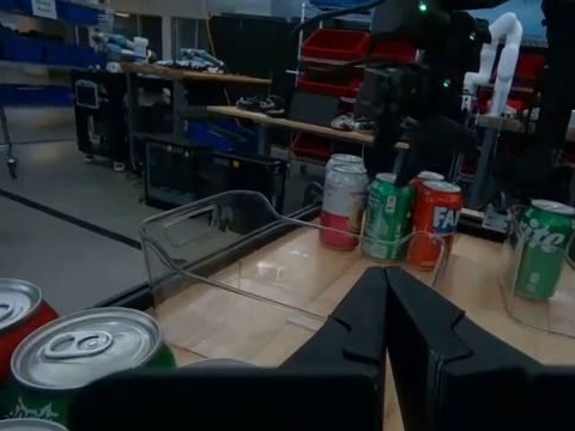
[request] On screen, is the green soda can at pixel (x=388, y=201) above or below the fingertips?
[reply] The green soda can at pixel (x=388, y=201) appears above the fingertips in the frame.
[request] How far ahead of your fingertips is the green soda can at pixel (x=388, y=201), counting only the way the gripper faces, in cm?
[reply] Something like 41.4 centimeters.
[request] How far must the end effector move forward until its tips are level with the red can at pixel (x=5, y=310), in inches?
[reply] I'd say 2.3 inches.
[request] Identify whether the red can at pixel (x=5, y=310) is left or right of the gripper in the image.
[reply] Left, judging by the image.
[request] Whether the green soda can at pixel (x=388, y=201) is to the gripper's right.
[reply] Yes.
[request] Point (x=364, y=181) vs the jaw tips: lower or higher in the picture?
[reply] Point (x=364, y=181) is higher in the picture.
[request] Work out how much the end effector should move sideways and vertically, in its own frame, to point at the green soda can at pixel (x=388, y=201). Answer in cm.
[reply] The gripper should go 4.8 centimeters to the right and 10.4 centimeters down.
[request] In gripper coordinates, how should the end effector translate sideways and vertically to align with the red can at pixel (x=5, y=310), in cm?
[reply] The in-plane displacement from the gripper axis to the red can at pixel (x=5, y=310) amounts to 17.0 centimeters to the left and 4.7 centimeters down.
